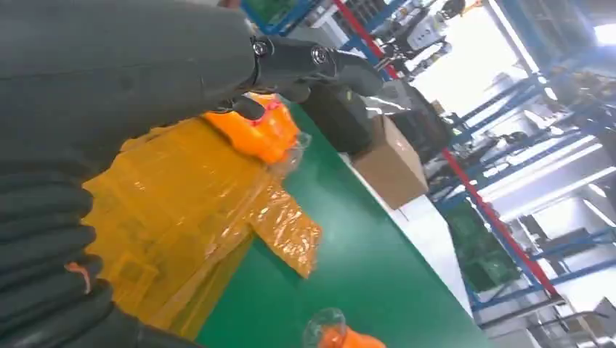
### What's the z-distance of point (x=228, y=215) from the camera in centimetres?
41.0 centimeters

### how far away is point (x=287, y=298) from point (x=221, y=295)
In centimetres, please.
10.6 centimeters

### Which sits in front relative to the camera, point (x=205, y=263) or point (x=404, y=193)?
point (x=205, y=263)

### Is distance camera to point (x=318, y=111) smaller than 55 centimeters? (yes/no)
no

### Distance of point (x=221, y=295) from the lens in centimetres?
34.4 centimeters

